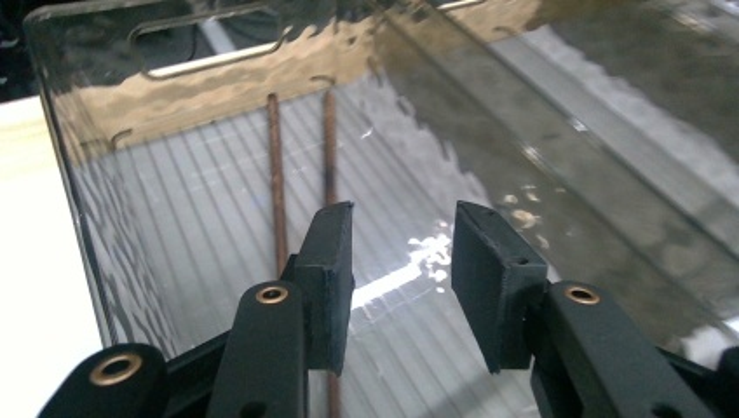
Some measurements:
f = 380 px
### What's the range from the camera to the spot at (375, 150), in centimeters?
24.0 centimeters from the camera.

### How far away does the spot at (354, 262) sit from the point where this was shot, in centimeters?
Roughly 19.6 centimeters.

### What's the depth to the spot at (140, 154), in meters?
Approximately 0.220 meters.

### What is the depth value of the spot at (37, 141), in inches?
Roughly 9.3 inches from the viewpoint.

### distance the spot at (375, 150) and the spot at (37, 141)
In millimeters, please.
Somewhere around 214 millimeters.

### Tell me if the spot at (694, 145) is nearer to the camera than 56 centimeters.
yes

